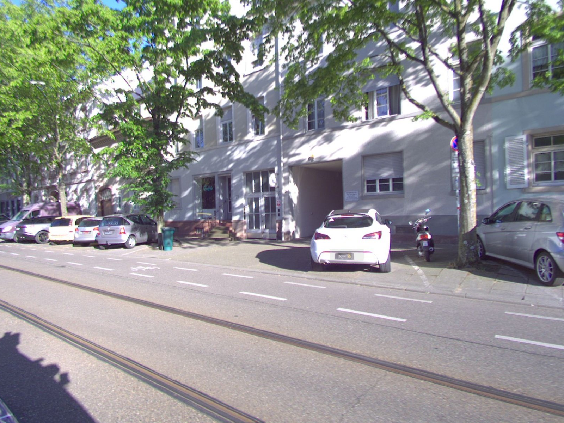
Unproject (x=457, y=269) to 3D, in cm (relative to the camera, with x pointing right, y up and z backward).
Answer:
(385, -125, -810)

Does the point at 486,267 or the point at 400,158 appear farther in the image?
the point at 400,158

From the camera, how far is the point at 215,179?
64.1ft

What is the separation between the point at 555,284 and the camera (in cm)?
667

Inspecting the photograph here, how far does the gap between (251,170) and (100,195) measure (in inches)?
657

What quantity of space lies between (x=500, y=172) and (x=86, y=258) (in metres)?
14.7

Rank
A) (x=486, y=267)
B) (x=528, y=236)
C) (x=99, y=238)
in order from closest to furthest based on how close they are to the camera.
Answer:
1. (x=528, y=236)
2. (x=486, y=267)
3. (x=99, y=238)

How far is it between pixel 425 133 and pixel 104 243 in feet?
45.5

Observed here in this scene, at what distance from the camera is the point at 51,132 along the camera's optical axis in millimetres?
20363

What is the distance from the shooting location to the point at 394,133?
44.9 feet

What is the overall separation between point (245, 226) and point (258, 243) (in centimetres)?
200

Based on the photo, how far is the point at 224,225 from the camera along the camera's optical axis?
760 inches

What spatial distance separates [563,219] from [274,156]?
12044mm

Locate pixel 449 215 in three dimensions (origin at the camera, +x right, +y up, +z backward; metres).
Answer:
(5.77, -0.12, -12.64)

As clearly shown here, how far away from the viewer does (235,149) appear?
18.6 meters

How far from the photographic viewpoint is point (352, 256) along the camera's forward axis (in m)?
7.97

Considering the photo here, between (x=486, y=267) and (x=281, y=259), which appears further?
(x=281, y=259)

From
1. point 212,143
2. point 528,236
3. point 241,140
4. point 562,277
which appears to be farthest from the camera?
point 212,143

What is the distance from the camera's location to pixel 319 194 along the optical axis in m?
19.1

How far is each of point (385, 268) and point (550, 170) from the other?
702 cm

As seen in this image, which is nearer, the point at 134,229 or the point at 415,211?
the point at 415,211

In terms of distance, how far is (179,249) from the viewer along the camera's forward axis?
15362 mm

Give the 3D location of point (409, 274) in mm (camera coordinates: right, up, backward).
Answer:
(2839, -1368, -8111)
